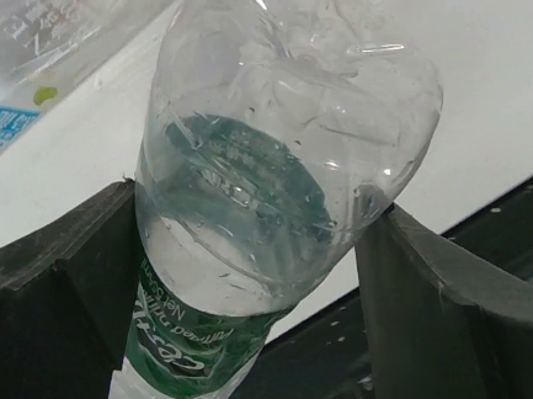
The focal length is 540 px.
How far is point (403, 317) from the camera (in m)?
0.096
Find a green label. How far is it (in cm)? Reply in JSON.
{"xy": [191, 347], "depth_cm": 13.9}
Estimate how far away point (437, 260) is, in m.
0.090
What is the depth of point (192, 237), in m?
0.125
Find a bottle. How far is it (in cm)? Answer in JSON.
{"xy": [292, 116], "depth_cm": 11.6}
